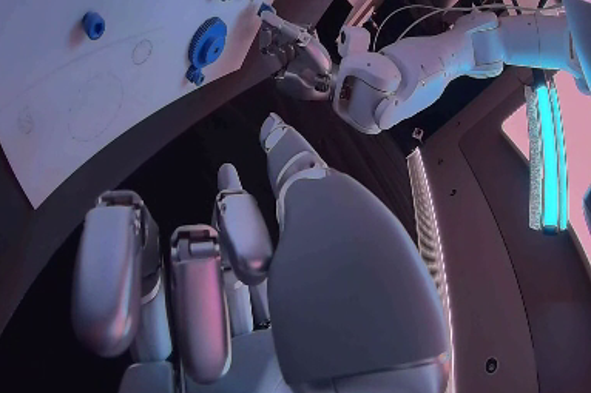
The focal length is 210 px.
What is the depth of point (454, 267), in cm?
124.2
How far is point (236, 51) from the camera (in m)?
0.327
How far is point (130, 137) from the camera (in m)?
0.225
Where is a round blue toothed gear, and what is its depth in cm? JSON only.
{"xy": [207, 43], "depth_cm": 21.5}
